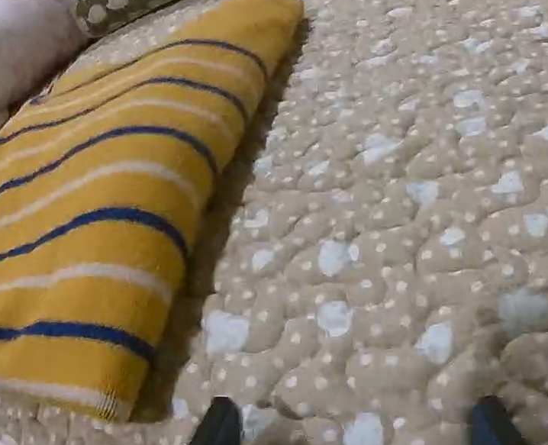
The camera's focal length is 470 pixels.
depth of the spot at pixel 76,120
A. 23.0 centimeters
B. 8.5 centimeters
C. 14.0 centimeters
A
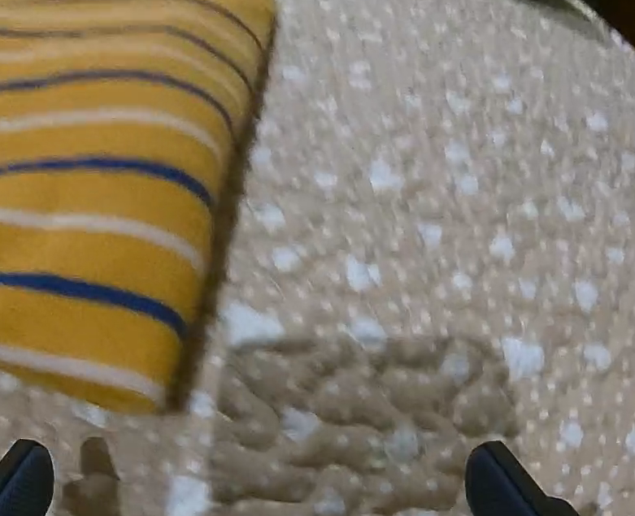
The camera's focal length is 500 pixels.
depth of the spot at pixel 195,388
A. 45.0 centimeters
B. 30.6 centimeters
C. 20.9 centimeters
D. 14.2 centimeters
D
